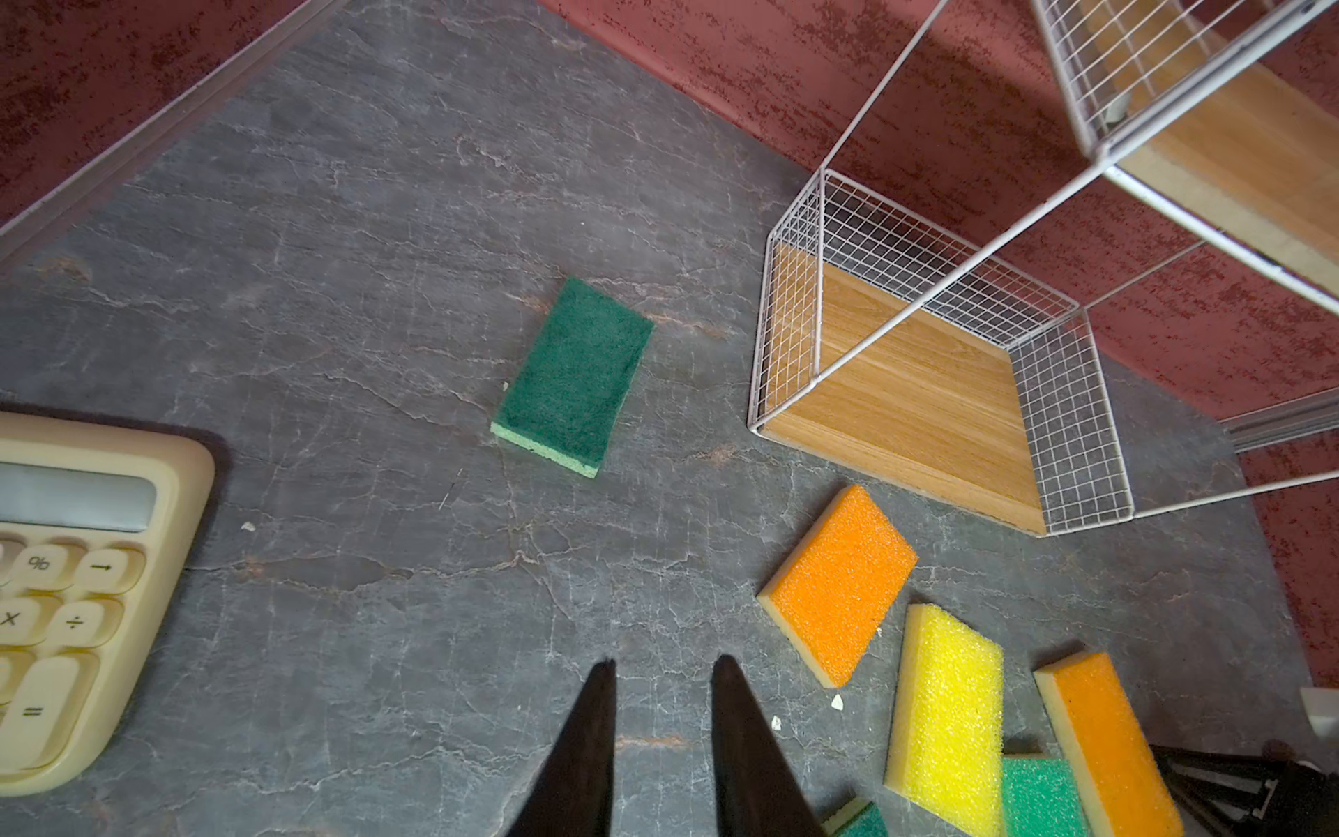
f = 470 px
Suppose a sheet of paper hides the photo's left half. Would most of the yellow sponge at (x=946, y=762) be hidden?
1: yes
2: no
Answer: 2
Reading the scene left to right like a line of text, which comes first, the green sponge at (x=560, y=408) or the yellow sponge at (x=946, y=762)?
1: the yellow sponge
2: the green sponge
Answer: 2
If the green sponge at (x=560, y=408) were slid straight toward the orange sponge at (x=830, y=594), would it move right or left across the image?
1: right
2: left
Answer: 1
